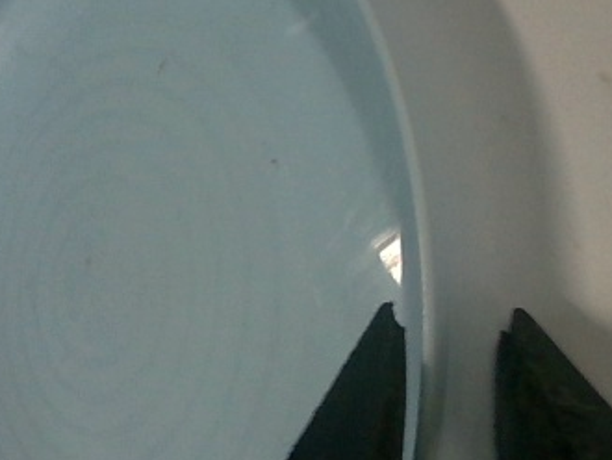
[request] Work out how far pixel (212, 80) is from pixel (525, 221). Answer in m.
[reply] Approx. 0.064 m
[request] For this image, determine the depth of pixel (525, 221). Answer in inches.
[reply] Approx. 4.0 in
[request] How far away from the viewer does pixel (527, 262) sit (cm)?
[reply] Approx. 10.2 cm
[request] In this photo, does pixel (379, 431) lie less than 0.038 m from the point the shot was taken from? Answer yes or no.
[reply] No
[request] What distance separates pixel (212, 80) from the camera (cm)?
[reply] Approx. 13.7 cm
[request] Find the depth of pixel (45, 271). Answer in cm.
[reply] Approx. 16.7 cm
